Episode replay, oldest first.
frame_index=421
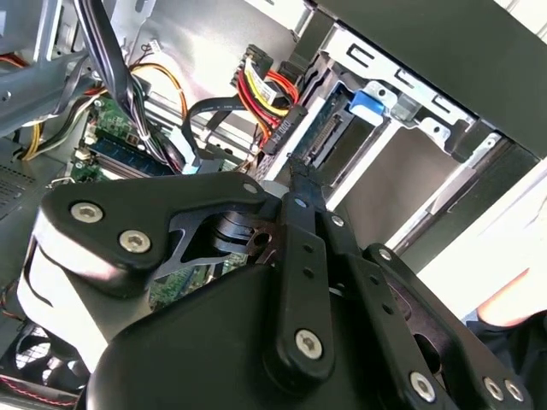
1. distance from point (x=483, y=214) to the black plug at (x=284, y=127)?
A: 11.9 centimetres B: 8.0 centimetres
A: 11.9 centimetres
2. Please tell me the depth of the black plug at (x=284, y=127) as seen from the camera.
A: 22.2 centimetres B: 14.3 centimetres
B: 14.3 centimetres
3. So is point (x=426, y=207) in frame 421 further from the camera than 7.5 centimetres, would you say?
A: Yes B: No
A: Yes
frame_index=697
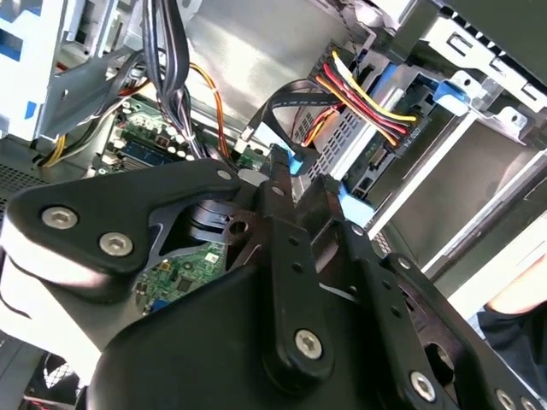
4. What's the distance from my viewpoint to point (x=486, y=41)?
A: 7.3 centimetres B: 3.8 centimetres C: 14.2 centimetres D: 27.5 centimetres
C: 14.2 centimetres
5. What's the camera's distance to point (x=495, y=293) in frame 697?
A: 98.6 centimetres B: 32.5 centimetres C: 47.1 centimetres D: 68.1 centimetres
C: 47.1 centimetres
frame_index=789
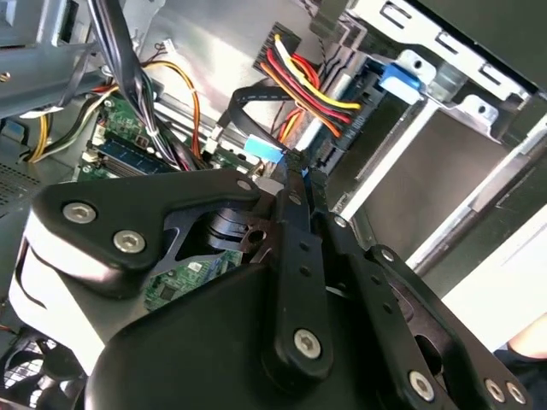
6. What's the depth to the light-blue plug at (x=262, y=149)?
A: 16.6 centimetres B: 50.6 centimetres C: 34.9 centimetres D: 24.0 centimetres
A: 16.6 centimetres
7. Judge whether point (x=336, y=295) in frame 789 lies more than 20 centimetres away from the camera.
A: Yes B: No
B: No
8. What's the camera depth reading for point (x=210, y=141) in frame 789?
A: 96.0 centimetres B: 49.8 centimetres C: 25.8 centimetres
C: 25.8 centimetres
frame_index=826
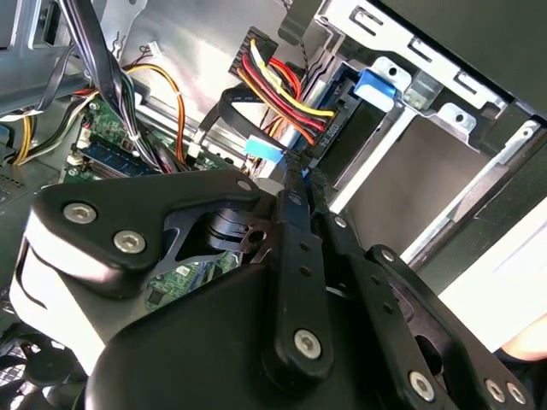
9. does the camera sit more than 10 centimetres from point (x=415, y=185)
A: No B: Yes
B: Yes
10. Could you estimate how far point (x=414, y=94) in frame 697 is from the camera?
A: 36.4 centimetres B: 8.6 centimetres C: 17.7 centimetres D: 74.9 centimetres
C: 17.7 centimetres
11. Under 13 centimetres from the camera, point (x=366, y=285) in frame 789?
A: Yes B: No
A: Yes
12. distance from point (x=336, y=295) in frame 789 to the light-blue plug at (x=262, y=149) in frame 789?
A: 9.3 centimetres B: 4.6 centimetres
A: 9.3 centimetres
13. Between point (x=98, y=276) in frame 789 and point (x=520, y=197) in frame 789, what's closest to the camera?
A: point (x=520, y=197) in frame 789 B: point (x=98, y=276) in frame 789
B: point (x=98, y=276) in frame 789
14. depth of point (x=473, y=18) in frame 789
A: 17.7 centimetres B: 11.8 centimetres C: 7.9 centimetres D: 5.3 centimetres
B: 11.8 centimetres
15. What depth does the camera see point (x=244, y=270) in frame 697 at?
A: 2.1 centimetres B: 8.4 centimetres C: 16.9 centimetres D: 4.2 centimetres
B: 8.4 centimetres
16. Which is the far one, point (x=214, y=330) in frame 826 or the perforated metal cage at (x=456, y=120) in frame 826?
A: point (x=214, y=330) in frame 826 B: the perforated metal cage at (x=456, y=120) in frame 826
B: the perforated metal cage at (x=456, y=120) in frame 826
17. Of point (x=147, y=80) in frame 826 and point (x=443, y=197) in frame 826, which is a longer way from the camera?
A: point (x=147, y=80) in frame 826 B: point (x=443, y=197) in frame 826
A: point (x=147, y=80) in frame 826
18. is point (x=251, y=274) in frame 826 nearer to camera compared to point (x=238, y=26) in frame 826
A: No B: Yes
B: Yes
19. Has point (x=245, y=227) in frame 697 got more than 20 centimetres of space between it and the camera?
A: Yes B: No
B: No
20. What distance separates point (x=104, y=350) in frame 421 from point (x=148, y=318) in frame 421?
0.9 centimetres
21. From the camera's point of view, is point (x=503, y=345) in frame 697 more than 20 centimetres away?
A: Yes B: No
A: Yes
